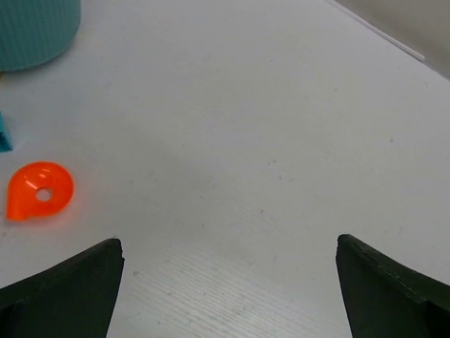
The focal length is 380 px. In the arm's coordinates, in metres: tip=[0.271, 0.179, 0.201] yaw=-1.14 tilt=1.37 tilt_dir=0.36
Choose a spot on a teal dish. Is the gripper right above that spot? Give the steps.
Teal dish: pixel (6, 16)
Where the gripper would land: (173, 319)
Offset right in the image ≈ -0.149 m
Offset up in the image ≈ 0.195 m
Image right, in the arm's axes = (cos(yaw), sin(yaw)) = (cos(-1.14), sin(-1.14)) = (0.418, -0.909)
Image up, in the arm's axes = (-sin(yaw), cos(yaw)) = (0.909, 0.418)
Move = offset right × image right + offset up × image up = -0.149 × (0.418, -0.909) + 0.195 × (0.909, 0.418) = (0.115, 0.217) m
Target = tip + move = (0.271, 0.179) + (0.115, 0.217) = (0.386, 0.396) m
Length of the move = √(0.115² + 0.217²) = 0.246 m
Lined up (within 0.02 m)? 0.246 ≥ 0.02, so no
